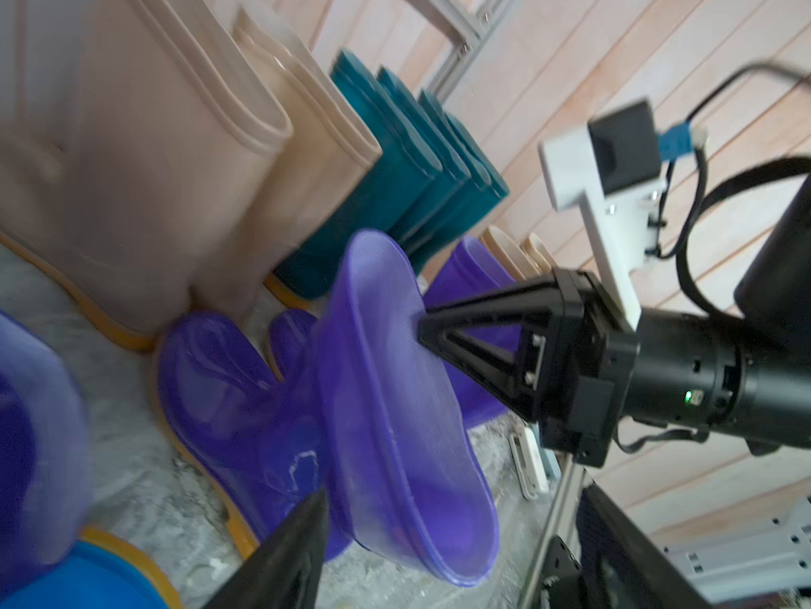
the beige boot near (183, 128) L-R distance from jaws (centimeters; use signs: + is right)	-16
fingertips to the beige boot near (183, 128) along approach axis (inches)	7
